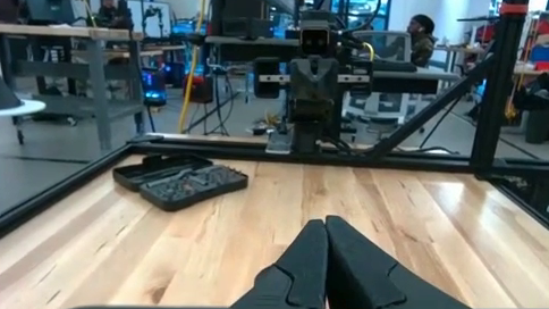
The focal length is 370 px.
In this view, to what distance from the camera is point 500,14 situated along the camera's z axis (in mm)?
676

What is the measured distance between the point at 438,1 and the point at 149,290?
531.4cm

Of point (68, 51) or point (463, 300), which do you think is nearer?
point (463, 300)

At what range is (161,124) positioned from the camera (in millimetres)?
3543

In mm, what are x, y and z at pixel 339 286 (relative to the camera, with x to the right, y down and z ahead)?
(15, 31, 84)

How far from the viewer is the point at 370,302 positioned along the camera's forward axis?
6.4 cm

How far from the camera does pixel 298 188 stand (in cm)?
65.8

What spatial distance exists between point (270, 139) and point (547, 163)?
0.619m

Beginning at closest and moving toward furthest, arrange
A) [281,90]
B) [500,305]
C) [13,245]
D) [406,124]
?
1. [500,305]
2. [13,245]
3. [281,90]
4. [406,124]

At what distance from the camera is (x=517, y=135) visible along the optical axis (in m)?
4.001

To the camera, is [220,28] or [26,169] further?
[26,169]

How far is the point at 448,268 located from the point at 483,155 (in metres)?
0.407

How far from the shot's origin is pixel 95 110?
2.952 m

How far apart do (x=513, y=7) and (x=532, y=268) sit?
481 mm

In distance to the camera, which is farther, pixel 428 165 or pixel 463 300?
pixel 428 165

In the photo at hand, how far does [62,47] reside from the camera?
3.347 m

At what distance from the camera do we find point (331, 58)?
22.41 inches

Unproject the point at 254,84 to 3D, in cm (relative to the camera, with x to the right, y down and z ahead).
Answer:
(-3.0, -11.0, 59.0)

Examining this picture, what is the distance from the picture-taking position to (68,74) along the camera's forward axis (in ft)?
10.936

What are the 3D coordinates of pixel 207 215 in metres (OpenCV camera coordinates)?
(-0.100, 0.091, 0.554)

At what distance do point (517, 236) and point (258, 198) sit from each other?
39.8cm

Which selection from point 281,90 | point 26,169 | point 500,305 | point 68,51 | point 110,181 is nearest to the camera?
point 500,305

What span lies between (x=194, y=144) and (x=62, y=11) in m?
3.366
